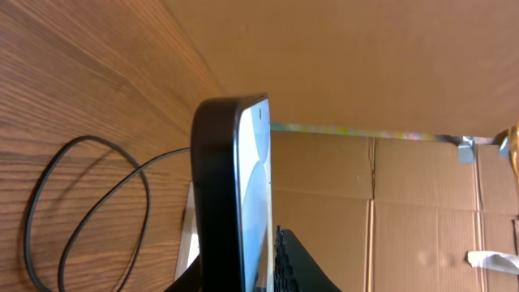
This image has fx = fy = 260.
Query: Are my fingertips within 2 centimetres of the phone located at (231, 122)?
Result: Nope
